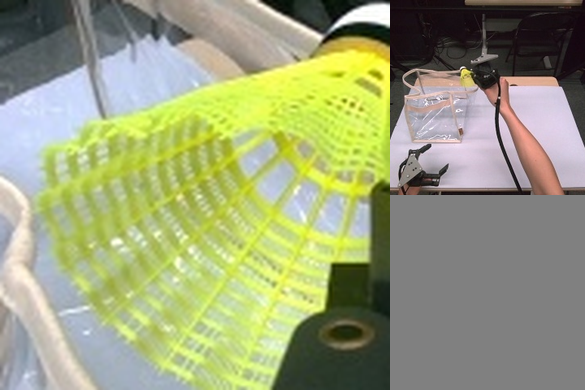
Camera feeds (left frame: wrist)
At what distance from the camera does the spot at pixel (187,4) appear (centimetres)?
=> 27.8 centimetres
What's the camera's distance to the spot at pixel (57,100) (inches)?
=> 19.0 inches
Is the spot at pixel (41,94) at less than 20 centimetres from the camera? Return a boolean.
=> false
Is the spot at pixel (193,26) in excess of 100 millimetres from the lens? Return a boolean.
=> true
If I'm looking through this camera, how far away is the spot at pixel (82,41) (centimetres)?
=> 35.1 centimetres
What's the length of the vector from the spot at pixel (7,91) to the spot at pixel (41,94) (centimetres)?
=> 2.0 centimetres
